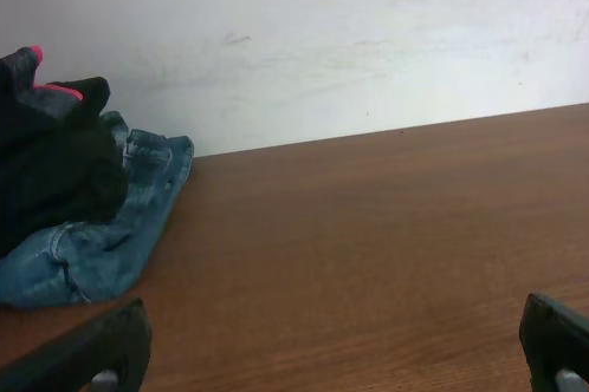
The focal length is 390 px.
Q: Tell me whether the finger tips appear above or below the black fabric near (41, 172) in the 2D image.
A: The finger tips appear below the black fabric near (41, 172) in the 2D image.
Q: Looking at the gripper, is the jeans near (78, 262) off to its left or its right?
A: Relative to my fingers, the jeans near (78, 262) are on my left.
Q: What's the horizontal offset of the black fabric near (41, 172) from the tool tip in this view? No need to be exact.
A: Lining my fingers up with the black fabric near (41, 172) takes a sideways move of 27 centimeters to the left.
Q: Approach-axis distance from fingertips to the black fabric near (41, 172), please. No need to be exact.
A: Along the tool axis, the black fabric near (41, 172) sits beyond the tool tip by 24 centimeters.
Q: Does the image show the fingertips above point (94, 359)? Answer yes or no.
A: Yes.
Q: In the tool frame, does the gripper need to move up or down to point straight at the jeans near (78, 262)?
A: In the tool frame, the vertical direction toward the jeans near (78, 262) is down.
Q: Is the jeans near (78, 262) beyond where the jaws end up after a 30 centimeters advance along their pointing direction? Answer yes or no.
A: no
